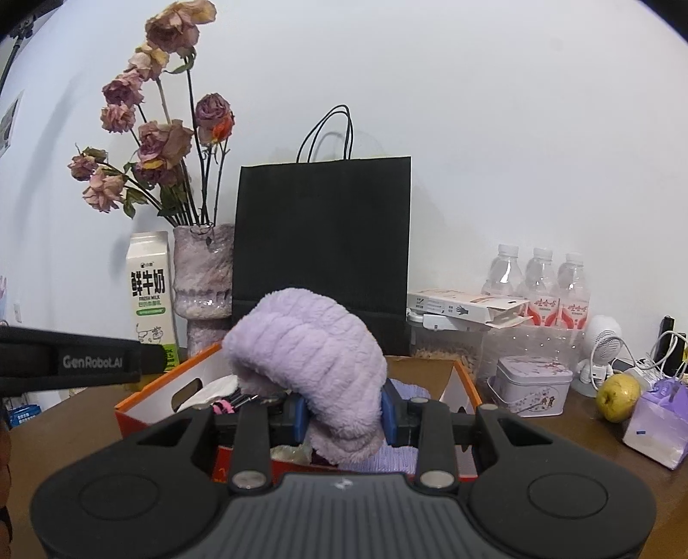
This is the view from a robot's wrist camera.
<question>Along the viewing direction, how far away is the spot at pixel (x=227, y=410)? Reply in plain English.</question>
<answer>Maybe 28.6 centimeters.</answer>
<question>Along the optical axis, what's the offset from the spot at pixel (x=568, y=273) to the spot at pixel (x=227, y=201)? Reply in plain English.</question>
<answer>by 12.2 centimeters</answer>
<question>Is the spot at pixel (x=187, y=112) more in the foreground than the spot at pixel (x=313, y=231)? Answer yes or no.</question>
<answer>No</answer>
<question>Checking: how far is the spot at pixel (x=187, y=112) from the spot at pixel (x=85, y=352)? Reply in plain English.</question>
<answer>Looks like 66.4 centimeters.</answer>
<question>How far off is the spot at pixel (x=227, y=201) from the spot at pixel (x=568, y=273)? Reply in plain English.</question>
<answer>About 61.1 centimeters.</answer>
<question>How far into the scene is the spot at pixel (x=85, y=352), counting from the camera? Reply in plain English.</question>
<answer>8.4 centimeters or so.</answer>
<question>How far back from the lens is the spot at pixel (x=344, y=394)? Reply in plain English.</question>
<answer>That's 11.6 centimeters.</answer>
